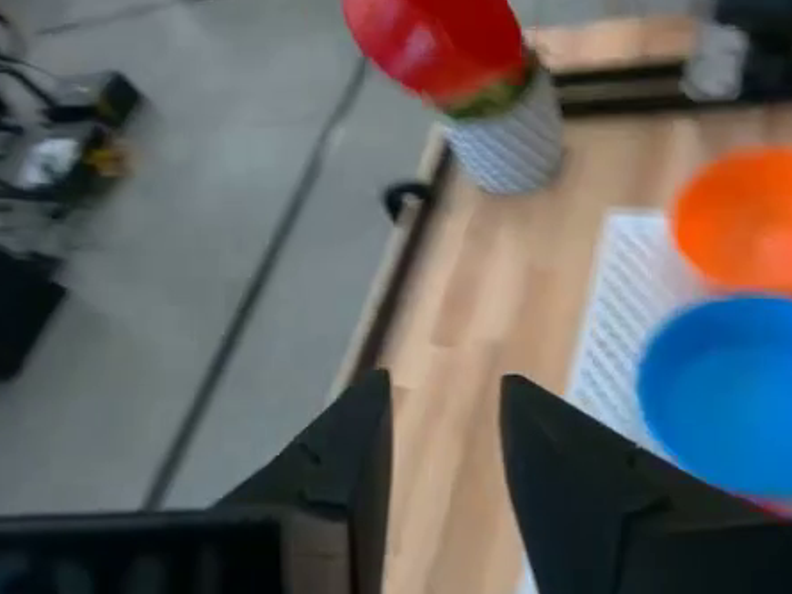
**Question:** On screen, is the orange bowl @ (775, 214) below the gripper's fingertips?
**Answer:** No.

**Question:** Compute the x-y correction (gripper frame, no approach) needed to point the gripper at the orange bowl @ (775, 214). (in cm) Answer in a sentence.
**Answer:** It's 26.1 cm right and 2.9 cm down in the gripper's frame.

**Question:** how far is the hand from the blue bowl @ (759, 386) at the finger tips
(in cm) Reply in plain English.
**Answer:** Straight-line range from the fingertips to the blue bowl @ (759, 386): 33.1 cm.

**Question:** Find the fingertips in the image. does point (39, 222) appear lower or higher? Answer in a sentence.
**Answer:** In the image, point (39, 222) appears higher than the fingertips.

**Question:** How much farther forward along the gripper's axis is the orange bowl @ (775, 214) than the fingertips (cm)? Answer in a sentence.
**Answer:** The forward offset of the orange bowl @ (775, 214) from the gripper's fingertips along the tool axis is 31.3 cm.

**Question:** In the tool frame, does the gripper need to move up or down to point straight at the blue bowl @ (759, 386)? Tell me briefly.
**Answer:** You'd move down.

